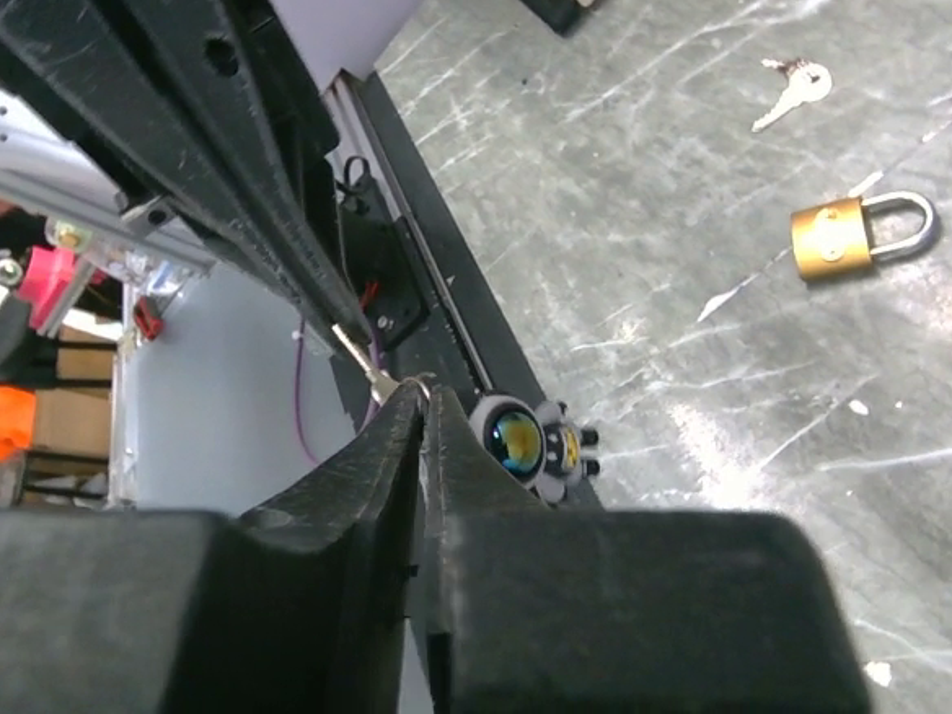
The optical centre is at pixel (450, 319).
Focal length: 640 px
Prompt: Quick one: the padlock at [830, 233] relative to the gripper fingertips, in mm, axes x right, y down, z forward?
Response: 188, -60, 156

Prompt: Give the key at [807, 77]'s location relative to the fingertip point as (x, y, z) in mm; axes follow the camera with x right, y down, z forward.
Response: 204, -153, 202

